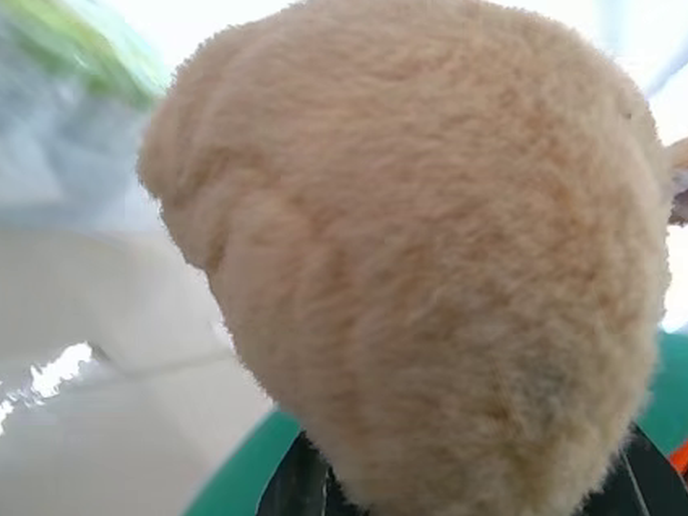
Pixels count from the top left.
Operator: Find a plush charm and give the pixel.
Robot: x=417, y=260
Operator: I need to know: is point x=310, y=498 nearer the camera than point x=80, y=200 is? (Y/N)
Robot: Y
